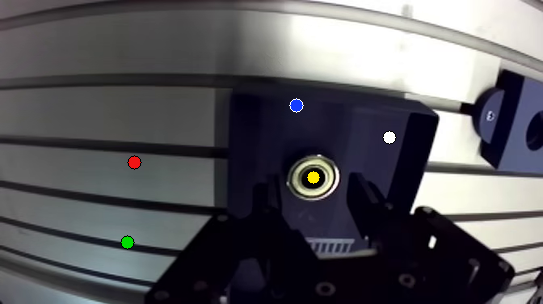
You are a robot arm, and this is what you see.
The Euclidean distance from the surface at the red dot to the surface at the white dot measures 18.2 centimetres.
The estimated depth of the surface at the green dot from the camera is 25.1 centimetres.
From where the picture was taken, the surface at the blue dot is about 19.0 centimetres away.
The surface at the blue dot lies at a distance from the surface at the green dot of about 18.8 centimetres.
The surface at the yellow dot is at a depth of 20.3 centimetres.
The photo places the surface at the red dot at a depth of 21.6 centimetres.
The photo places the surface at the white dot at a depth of 19.8 centimetres.
